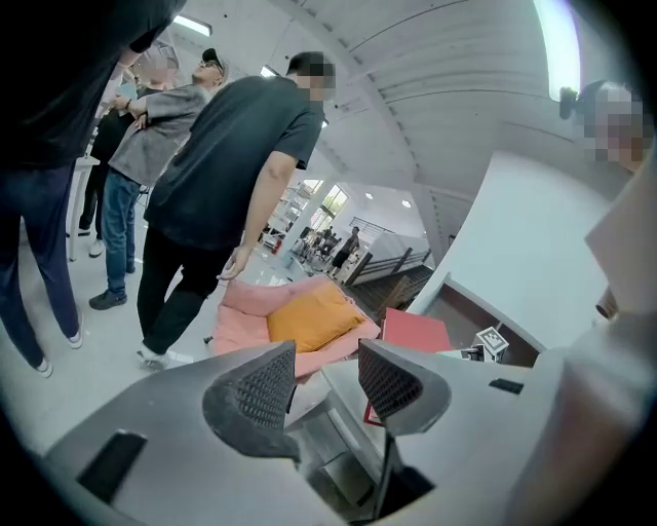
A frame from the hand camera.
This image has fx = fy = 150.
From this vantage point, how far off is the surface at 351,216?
Approximately 5195 millimeters.
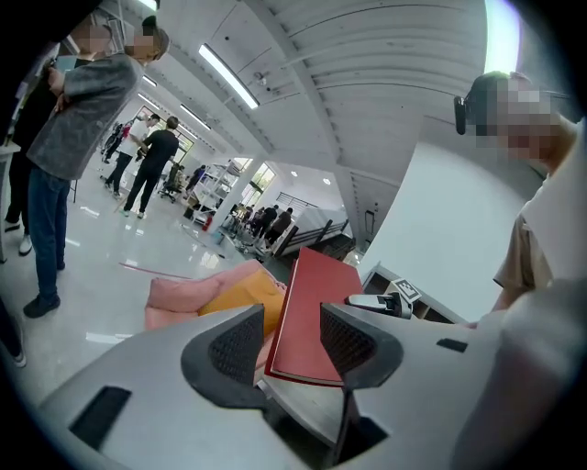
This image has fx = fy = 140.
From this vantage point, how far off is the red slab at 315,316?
Approximately 208 millimeters.
